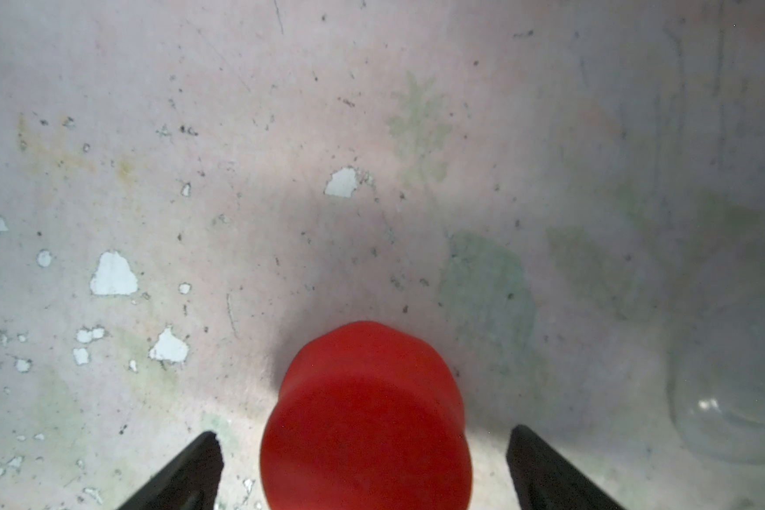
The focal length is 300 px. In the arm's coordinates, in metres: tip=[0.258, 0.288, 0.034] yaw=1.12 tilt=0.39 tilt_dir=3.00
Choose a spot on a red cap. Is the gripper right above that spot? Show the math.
Red cap: pixel (366, 433)
Where the gripper would land: (358, 441)
Offset right in the picture ~ 0.004 m
Offset up in the picture ~ 0.013 m
Picture right, in the arm's axes = (cos(yaw), sin(yaw)) = (cos(1.12), sin(1.12)) = (0.436, 0.900)
Picture up, in the arm's axes = (-sin(yaw), cos(yaw)) = (-0.900, 0.436)
Move = offset right * picture right + offset up * picture up = 0.004 * (0.436, 0.900) + 0.013 * (-0.900, 0.436) = (-0.010, 0.009) m
Goal = tip + move = (0.258, 0.288) + (-0.010, 0.009) = (0.248, 0.297) m
Length of the move = sqrt((-0.010)**2 + 0.009**2) = 0.013 m
Lined up (within 0.02 m)? 0.013 < 0.02, so yes
